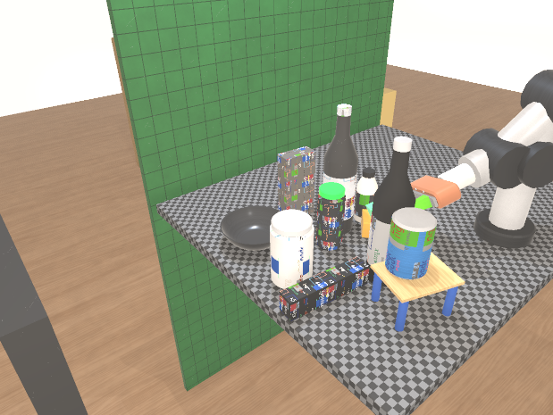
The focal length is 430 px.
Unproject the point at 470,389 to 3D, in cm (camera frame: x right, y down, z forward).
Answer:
(71.4, 67.1, 157.0)

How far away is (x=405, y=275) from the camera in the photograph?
745mm

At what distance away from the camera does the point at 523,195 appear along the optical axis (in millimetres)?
916

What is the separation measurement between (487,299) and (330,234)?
33.0 cm

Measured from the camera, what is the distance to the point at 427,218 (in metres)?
0.72

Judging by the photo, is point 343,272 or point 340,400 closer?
point 343,272

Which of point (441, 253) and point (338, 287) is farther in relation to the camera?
point (441, 253)

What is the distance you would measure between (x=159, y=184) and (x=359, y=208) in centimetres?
53.6

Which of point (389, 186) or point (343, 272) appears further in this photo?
point (343, 272)

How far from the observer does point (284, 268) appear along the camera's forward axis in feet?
2.69

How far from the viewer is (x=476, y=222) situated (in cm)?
100.4

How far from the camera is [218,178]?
50.23 inches

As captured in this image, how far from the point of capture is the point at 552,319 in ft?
6.09

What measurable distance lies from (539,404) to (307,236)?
1.30 m

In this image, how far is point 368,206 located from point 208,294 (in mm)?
754

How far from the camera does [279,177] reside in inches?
40.64

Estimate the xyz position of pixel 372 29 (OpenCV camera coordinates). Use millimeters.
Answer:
(324, -597, 1438)
